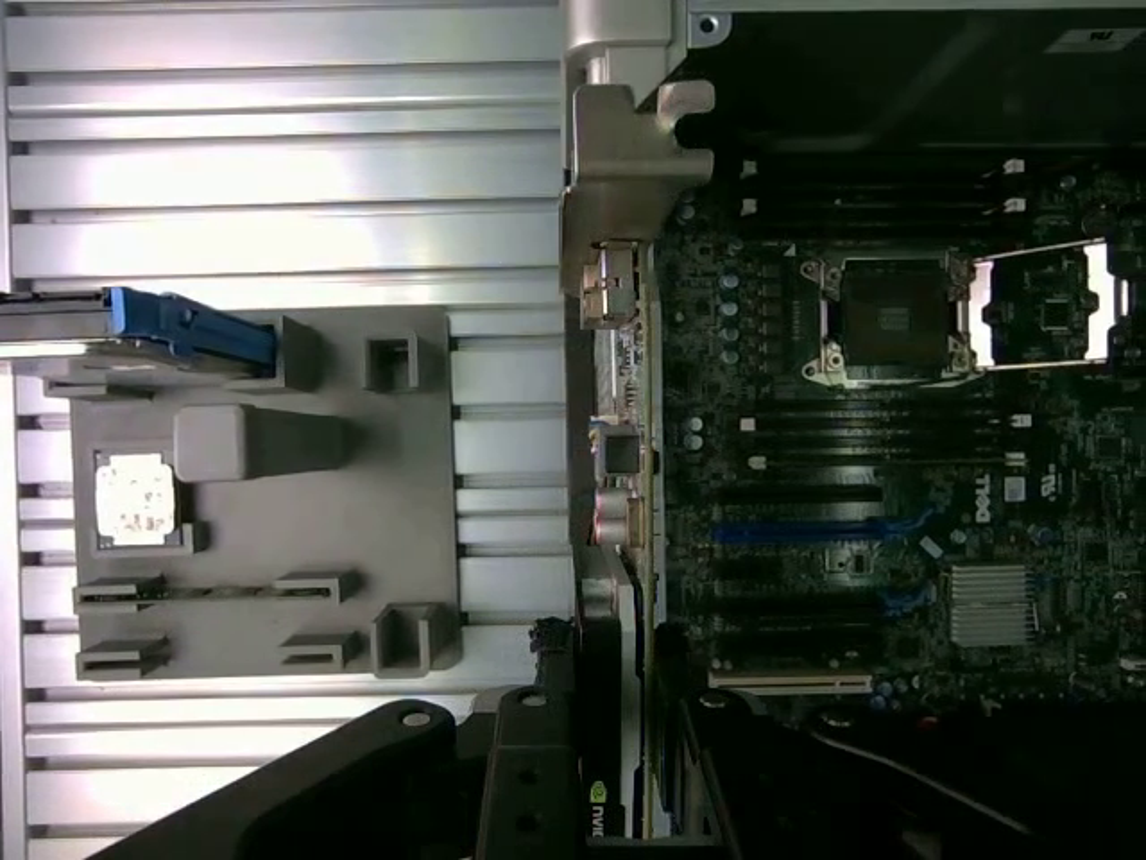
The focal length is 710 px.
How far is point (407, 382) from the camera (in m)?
0.387
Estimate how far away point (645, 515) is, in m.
0.149
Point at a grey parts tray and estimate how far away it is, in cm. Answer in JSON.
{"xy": [264, 520], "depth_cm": 40.2}
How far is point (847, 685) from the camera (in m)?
0.376
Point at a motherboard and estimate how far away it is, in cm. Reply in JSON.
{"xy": [905, 384], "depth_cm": 38.6}
